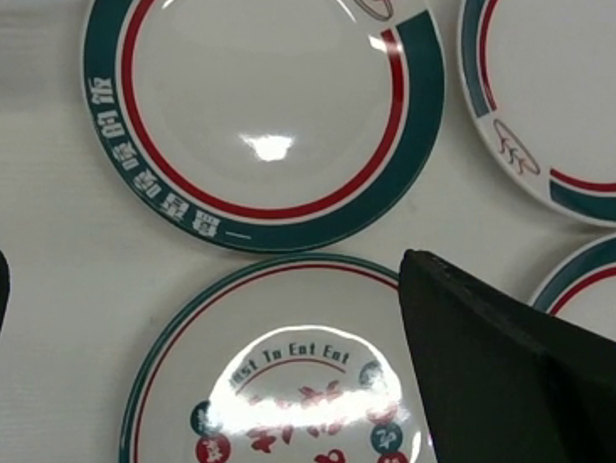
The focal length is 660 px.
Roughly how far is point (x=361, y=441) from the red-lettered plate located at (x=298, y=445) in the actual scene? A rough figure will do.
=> 34 mm.
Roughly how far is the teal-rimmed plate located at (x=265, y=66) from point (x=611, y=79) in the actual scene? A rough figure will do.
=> 219 mm.
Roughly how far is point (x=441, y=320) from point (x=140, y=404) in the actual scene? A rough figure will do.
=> 226 mm.
